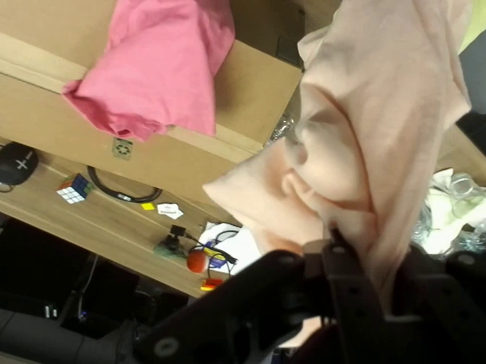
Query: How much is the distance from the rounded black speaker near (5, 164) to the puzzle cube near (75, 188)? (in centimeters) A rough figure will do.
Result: 17 cm
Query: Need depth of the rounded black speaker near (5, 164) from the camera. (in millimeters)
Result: 972 mm
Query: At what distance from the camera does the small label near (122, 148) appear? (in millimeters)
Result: 677 mm
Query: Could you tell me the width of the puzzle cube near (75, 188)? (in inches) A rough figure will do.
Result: 3 in
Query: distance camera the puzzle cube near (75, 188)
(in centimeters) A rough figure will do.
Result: 107 cm
